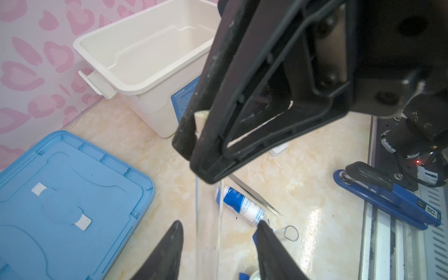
the blue lid at <61, 206> L-R distance from jaws: Left 12.4in
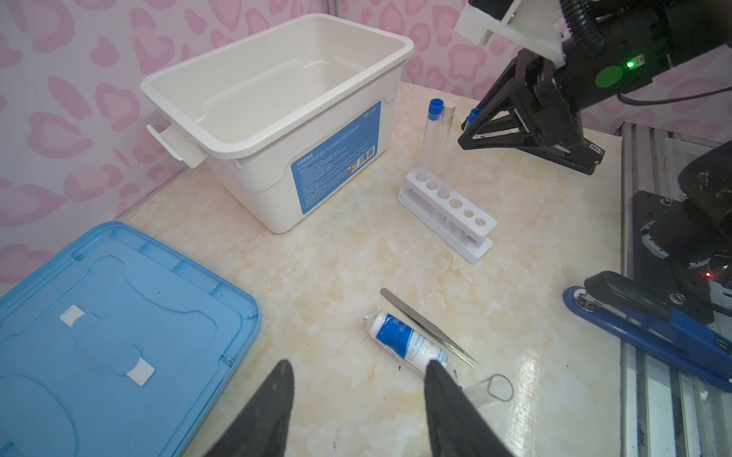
the white rack at <467, 222> L-R distance from jaws: Right 6.0in
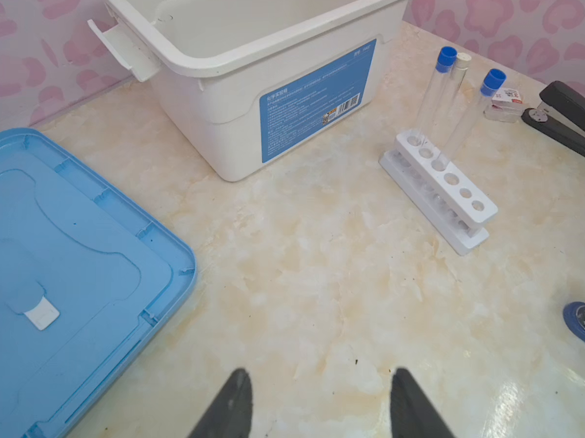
the white rack at <445, 191> L-R distance from jaws: Right 5.8in
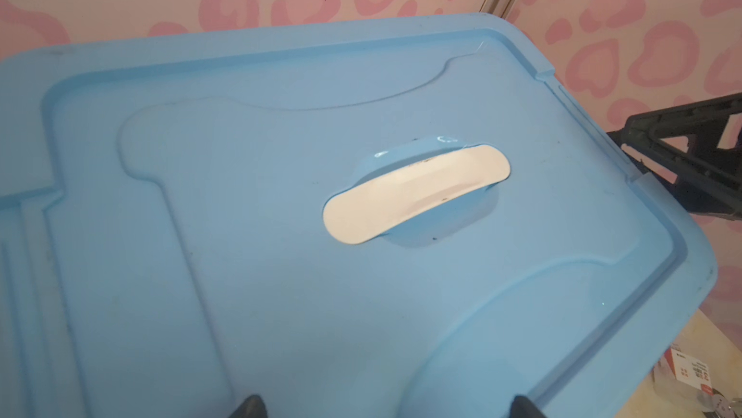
the blue lid at <285, 292> L-R distance from jaws: Left 1.4in
